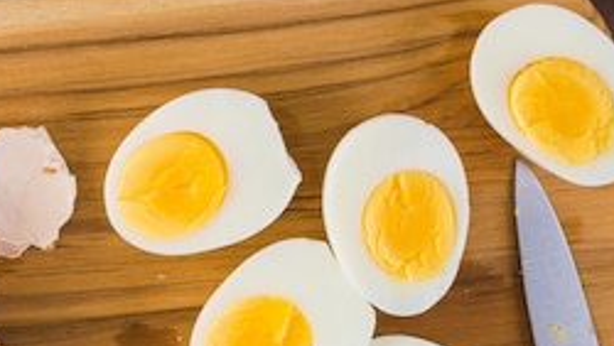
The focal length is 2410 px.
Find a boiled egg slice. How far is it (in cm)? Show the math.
Location: (200, 173)
Opposite edges: (106, 214), (281, 136)
Size in pixels = √((281 − 106)² + (214 − 136)²) = 192 px
Physical size ≈ 5.5 cm
Depth = focal length × physical size ÷ size in pixels = 2410 × 5.5 ÷ 192 = 69.0 cm
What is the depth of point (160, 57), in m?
0.71
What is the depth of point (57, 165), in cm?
70.7
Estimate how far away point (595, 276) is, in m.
0.72
